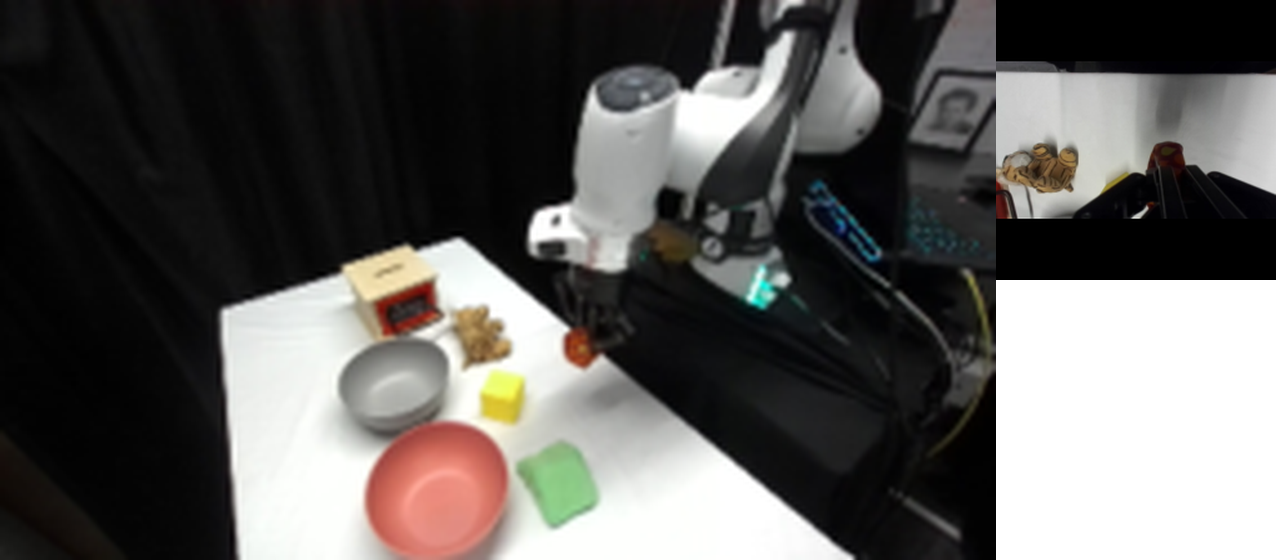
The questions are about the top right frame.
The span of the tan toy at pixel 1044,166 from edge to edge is 8 cm.
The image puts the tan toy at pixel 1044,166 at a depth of 28 cm.
